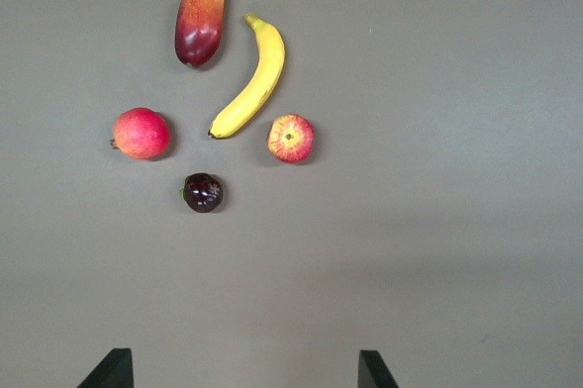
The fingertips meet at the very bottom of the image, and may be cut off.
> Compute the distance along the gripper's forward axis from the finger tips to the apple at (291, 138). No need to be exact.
Approx. 39 centimetres.
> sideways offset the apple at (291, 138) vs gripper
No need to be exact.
Best guess: 4 centimetres right.
